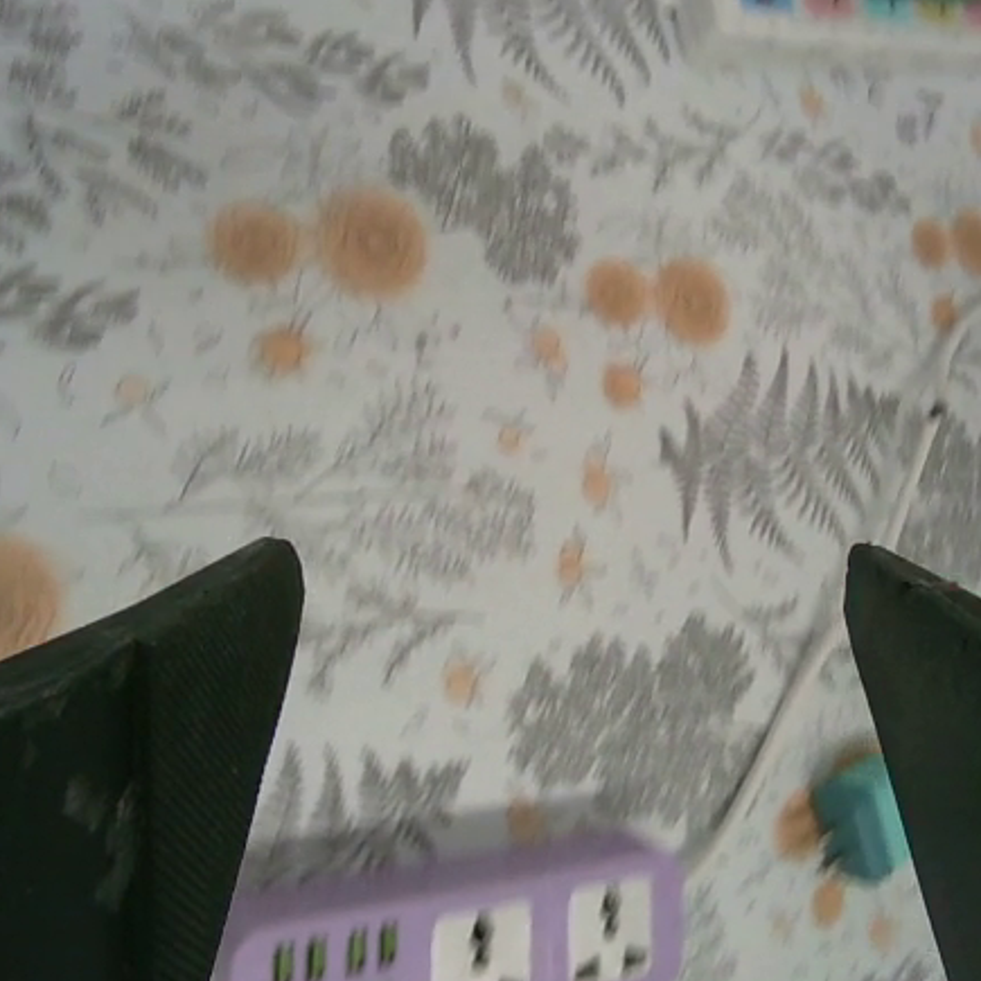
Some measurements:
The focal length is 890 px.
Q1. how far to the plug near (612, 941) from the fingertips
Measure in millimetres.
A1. 220

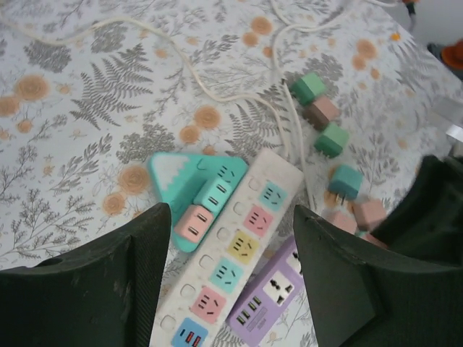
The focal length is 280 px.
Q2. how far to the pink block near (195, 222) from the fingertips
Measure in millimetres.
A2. 184

